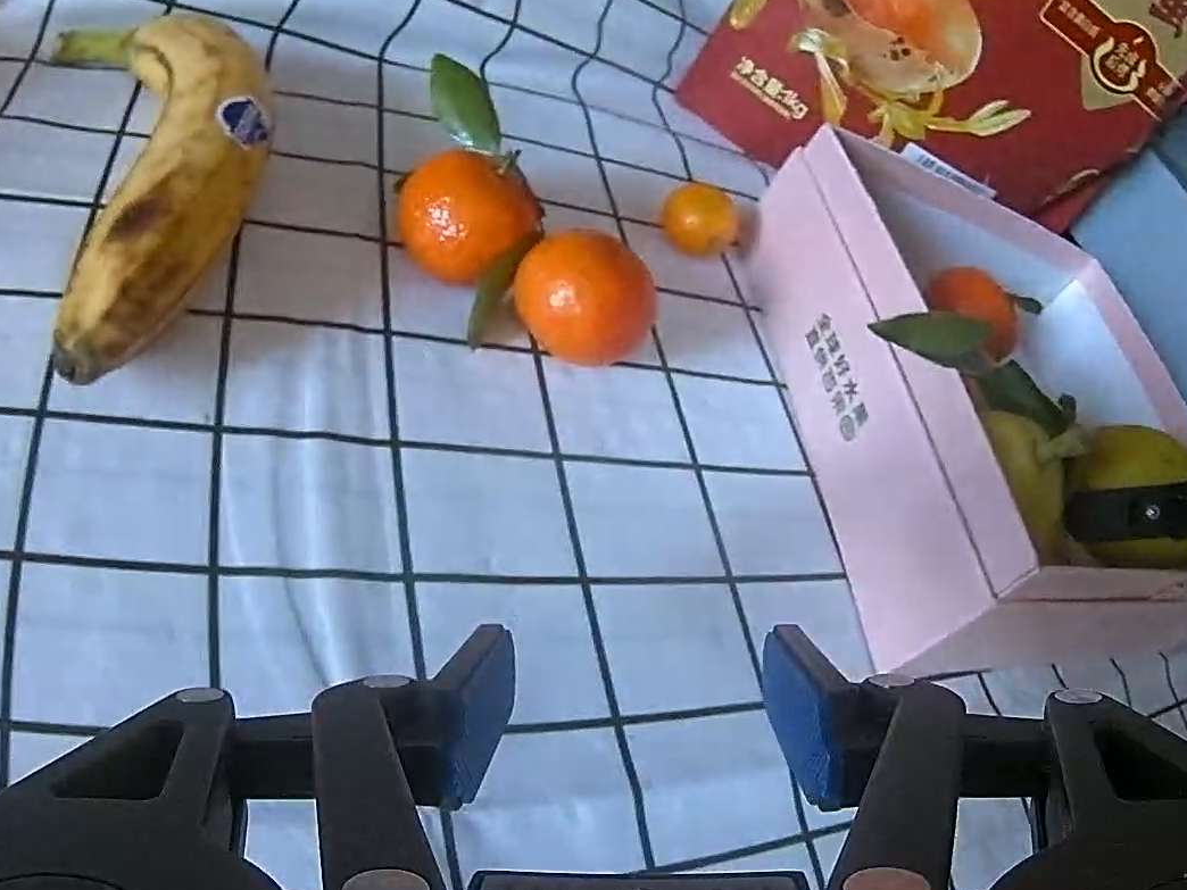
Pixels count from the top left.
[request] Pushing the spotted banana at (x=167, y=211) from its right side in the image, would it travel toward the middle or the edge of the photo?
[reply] the edge
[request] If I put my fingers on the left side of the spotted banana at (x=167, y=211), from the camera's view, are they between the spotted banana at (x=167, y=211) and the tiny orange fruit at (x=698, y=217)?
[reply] no
